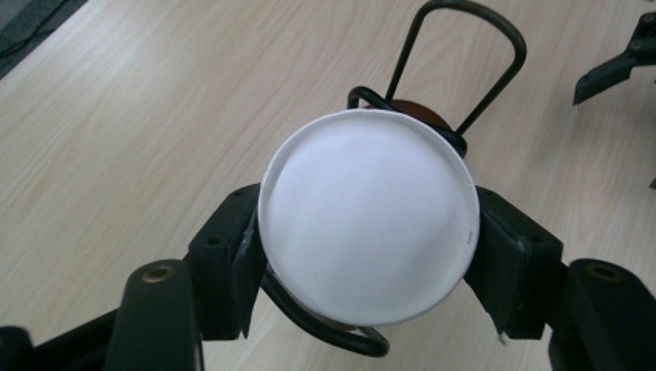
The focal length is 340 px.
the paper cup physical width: 2.1 in.
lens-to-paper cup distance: 3.2 in.
